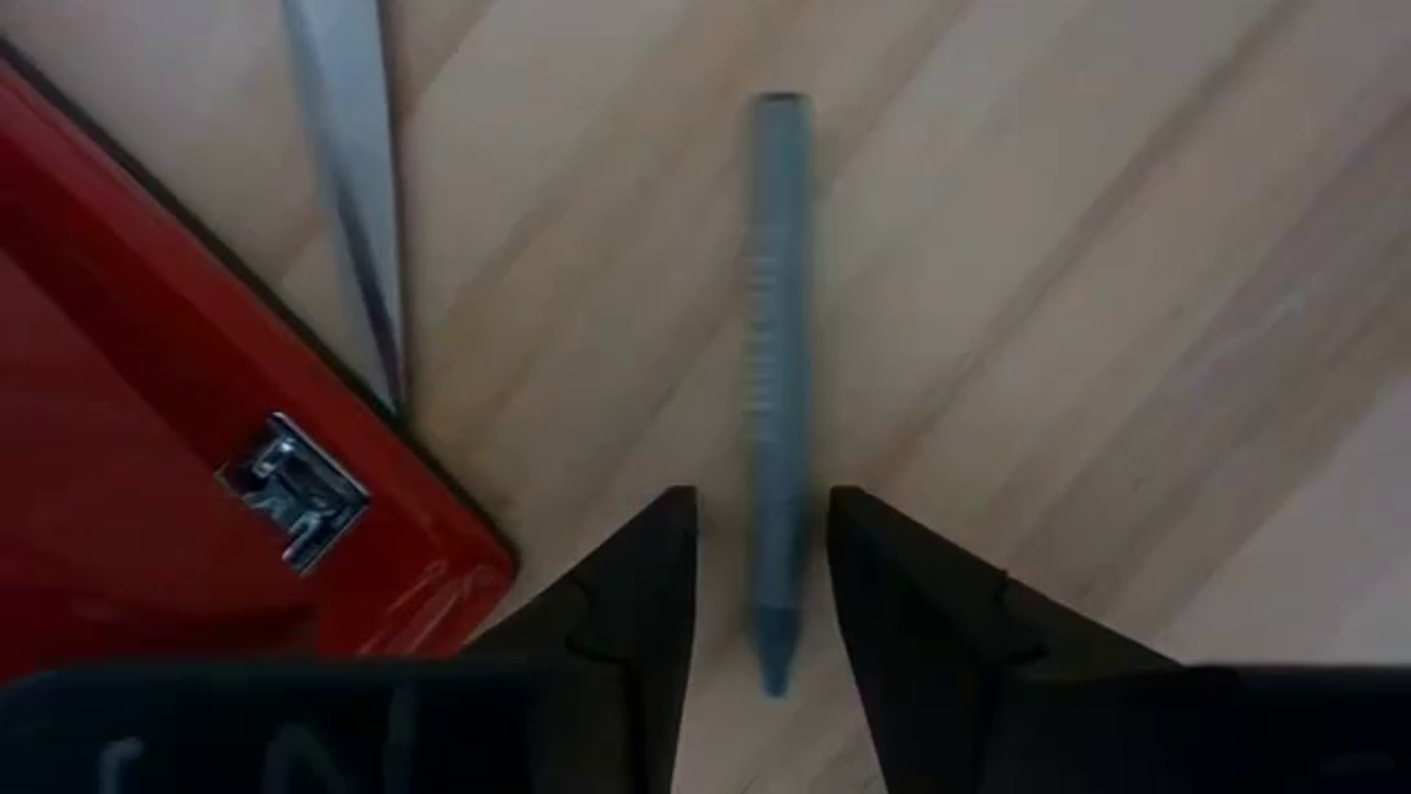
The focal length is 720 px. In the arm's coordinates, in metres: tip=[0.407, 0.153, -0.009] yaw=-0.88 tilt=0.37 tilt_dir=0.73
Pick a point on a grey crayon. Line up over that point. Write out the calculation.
Grey crayon: pixel (772, 331)
Going straight down, the gripper lands at: (776, 528)
Offset right in the image ≈ -0.001 m
Offset up in the image ≈ 0.029 m
Image right, in the arm's axes = (cos(yaw), sin(yaw)) = (cos(-0.88), sin(-0.88)) = (0.637, -0.771)
Image up, in the arm's axes = (-sin(yaw), cos(yaw)) = (0.771, 0.637)
Move = offset right × image right + offset up × image up = -0.001 × (0.637, -0.771) + 0.029 × (0.771, 0.637) = (0.022, 0.019) m
Goal = tip + move = (0.407, 0.153) + (0.022, 0.019) = (0.429, 0.172) m
Distance to move = √(0.022² + 0.019²) = 0.029 m
Lined up before moving (within 0.02 m)? 0.029 ≥ 0.02, so no
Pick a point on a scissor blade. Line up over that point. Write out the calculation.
Scissor blade: pixel (356, 177)
Going straight down, the gripper lands at: (776, 528)
Offset right in the image ≈ -0.062 m
Offset up in the image ≈ 0.051 m
Image right, in the arm's axes = (cos(yaw), sin(yaw)) = (cos(-0.88), sin(-0.88)) = (0.637, -0.771)
Image up, in the arm's axes = (-sin(yaw), cos(yaw)) = (0.771, 0.637)
Move = offset right × image right + offset up × image up = -0.062 × (0.637, -0.771) + 0.051 × (0.771, 0.637) = (0.000, 0.080) m
Goal = tip + move = (0.407, 0.153) + (0.000, 0.080) = (0.407, 0.233) m
Distance to move = √(0.000² + 0.080²) = 0.080 m
Lined up before moving (within 0.02 m)? 0.080 ≥ 0.02, so no
